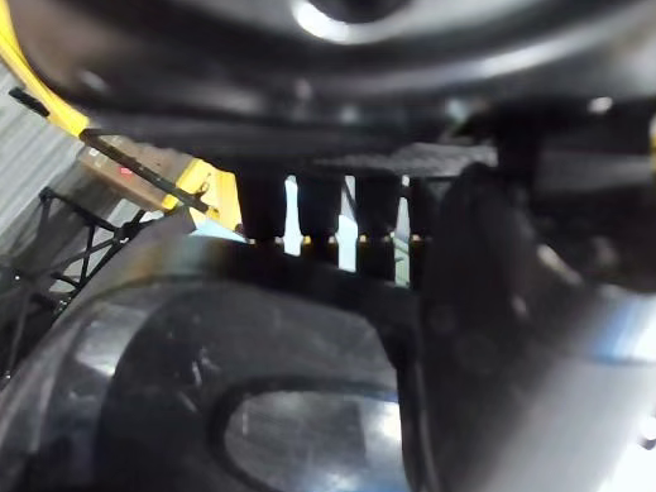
Q: Check whether the distance from the camera to pixel (381,57) exceeds 60 mm.
A) Yes B) No
A: B
Q: I want to know how far pixel (306,431) is from the camera.
A) 104 mm B) 983 mm C) 465 mm D) 220 mm
A: A
Q: How far away from the viewer does pixel (163,132) sit?
A) 105 mm B) 56 mm
A: B
Q: Estimate depth: pixel (420,227).
A) 109 mm B) 52 mm C) 232 mm D) 492 mm
A: A
Q: Give the depth of pixel (30,411) relative to the camera.
A) 102 mm B) 210 mm
A: A
Q: Straight-line distance, pixel (420,227) to pixel (362,471)?
A) 144 mm B) 72 mm C) 18 mm D) 36 mm
A: B
Q: I'd like the distance from the camera to pixel (362,471).
A) 63 mm B) 108 mm C) 183 mm
A: B
